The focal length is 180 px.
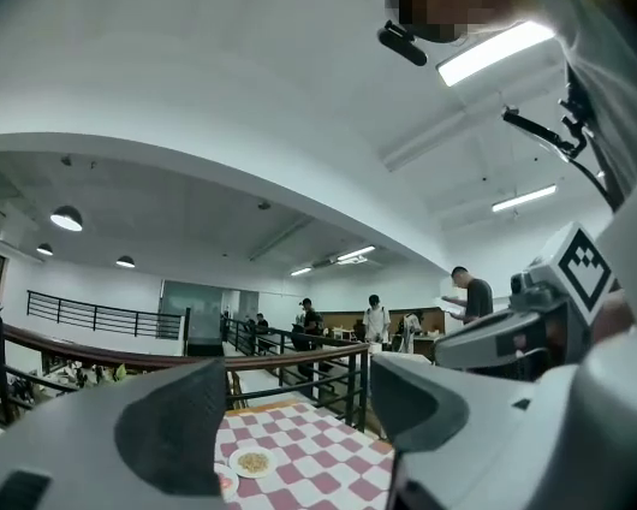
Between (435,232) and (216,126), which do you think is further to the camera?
(435,232)

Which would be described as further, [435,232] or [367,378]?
[435,232]

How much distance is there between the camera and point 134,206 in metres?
2.994

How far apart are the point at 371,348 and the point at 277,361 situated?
1.665 m

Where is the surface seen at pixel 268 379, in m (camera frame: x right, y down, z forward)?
(-0.886, 2.314, 2.829)

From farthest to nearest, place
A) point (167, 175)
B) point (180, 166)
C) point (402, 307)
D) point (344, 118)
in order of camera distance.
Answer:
point (402, 307) > point (167, 175) > point (344, 118) > point (180, 166)

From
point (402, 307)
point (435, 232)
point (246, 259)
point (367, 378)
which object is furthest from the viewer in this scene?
point (246, 259)

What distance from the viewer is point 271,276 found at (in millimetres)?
6474

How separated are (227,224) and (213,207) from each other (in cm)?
76.5

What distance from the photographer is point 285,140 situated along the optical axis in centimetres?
145.4

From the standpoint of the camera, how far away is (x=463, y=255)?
3709mm

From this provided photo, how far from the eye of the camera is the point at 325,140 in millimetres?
1839

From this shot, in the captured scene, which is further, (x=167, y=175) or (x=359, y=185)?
(x=167, y=175)

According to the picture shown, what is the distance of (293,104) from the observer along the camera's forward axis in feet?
5.605

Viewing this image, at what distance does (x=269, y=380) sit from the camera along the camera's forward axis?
2794 millimetres

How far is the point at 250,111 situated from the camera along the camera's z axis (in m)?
1.302

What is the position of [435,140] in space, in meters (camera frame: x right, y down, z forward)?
(1.638, -1.595, 2.125)

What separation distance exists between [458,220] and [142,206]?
7.495 metres

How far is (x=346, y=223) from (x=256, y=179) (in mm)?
962

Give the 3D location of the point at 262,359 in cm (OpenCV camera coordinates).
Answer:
(-31.9, 61.1, 92.7)

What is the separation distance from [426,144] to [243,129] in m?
2.397

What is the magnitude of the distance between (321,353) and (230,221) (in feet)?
13.470

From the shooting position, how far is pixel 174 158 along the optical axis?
2.880 feet
